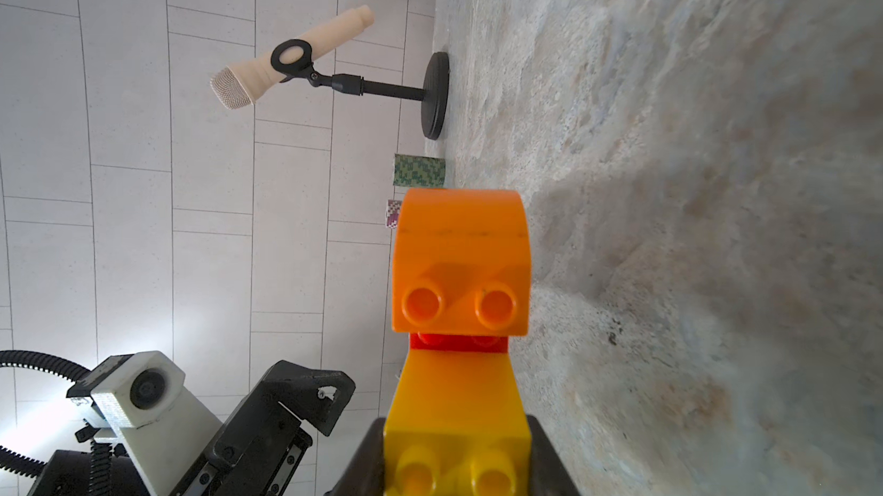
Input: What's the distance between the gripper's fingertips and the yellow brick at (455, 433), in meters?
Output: 0.017m
